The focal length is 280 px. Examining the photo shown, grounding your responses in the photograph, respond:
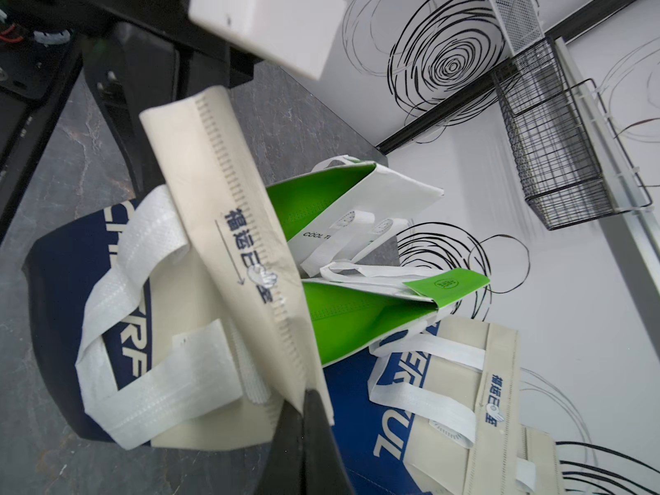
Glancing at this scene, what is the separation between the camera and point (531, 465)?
33.2cm

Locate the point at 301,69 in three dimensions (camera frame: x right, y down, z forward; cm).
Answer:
(-0.8, -4.7, 7.8)

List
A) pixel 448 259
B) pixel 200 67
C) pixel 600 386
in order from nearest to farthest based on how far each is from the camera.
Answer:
1. pixel 200 67
2. pixel 600 386
3. pixel 448 259

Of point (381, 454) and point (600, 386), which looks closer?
point (381, 454)

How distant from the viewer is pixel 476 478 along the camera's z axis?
0.804 feet

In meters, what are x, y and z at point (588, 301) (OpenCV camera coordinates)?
(0.452, 0.089, 0.541)

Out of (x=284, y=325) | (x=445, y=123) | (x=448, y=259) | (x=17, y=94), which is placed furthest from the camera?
(x=445, y=123)

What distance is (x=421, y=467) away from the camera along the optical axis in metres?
0.246

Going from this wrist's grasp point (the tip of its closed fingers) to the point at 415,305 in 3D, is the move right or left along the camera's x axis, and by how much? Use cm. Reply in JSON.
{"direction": "right", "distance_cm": 7.7}

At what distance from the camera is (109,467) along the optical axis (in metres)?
0.238

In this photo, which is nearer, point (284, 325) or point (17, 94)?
point (284, 325)

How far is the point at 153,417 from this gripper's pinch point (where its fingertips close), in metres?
0.072

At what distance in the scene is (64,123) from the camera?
277 millimetres

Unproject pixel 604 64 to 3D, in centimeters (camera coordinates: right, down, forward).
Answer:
(54.3, -34.1, 61.2)

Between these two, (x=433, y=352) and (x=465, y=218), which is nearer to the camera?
(x=433, y=352)

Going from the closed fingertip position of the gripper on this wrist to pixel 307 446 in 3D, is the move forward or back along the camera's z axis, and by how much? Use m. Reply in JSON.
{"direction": "back", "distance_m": 0.026}

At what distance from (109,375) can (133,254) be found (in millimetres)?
63

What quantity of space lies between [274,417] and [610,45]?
885mm

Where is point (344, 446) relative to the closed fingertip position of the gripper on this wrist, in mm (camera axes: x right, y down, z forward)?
(23, 141, 195)

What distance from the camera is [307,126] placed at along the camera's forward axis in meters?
0.613

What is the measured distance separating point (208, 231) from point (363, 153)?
736 mm

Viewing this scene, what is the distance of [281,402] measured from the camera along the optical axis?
0.320 feet

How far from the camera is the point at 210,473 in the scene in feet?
0.980

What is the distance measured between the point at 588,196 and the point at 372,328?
1.697 ft

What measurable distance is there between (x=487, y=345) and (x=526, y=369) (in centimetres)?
32.6

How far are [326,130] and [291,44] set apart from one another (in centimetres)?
63.0

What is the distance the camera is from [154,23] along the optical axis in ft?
0.324
